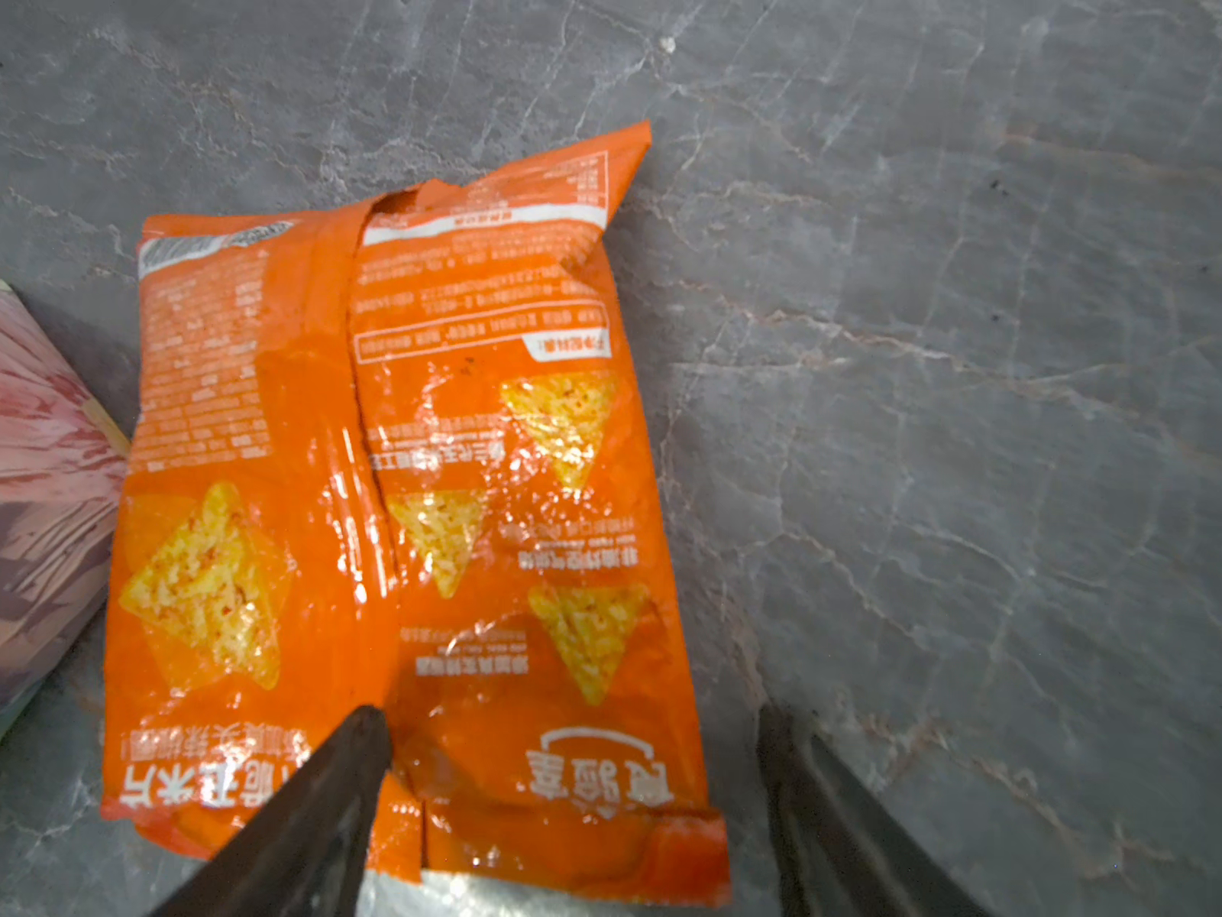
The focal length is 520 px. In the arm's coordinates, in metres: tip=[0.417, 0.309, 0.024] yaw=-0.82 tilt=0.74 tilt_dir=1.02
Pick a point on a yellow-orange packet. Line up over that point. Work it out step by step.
Yellow-orange packet: at (391, 526)
Going straight down, the gripper lands at: (560, 736)
Gap right in the image ~ -0.029 m
Gap up in the image ~ 0.035 m
Image right, in the arm's axes = (cos(yaw), sin(yaw)) = (cos(-0.82), sin(-0.82)) = (0.682, -0.731)
Image up, in the arm's axes = (-sin(yaw), cos(yaw)) = (0.731, 0.682)
Move = gap right * image right + gap up * image up = -0.029 * (0.682, -0.731) + 0.035 * (0.731, 0.682) = (0.006, 0.045) m
Target = tip + move = (0.417, 0.309) + (0.006, 0.045) = (0.423, 0.354) m
Distance to move = sqrt(0.006**2 + 0.045**2) = 0.045 m
Lined up before moving (within 0.02 m)? 0.045 >= 0.02, so no
